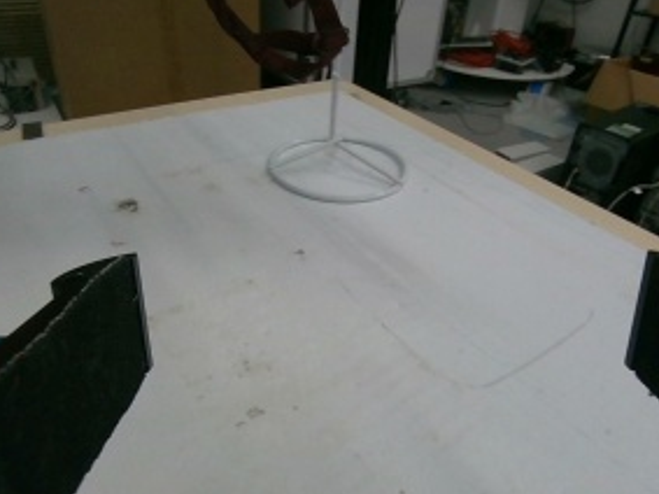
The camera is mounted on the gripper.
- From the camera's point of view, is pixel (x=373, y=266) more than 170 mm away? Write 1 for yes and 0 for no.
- 1
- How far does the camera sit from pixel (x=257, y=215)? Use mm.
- It's 424 mm away.
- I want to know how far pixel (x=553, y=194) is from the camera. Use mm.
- It's 483 mm away.
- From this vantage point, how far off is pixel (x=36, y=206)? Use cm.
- Close to 42.1 cm.
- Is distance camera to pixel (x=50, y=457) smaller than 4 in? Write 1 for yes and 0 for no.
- 1
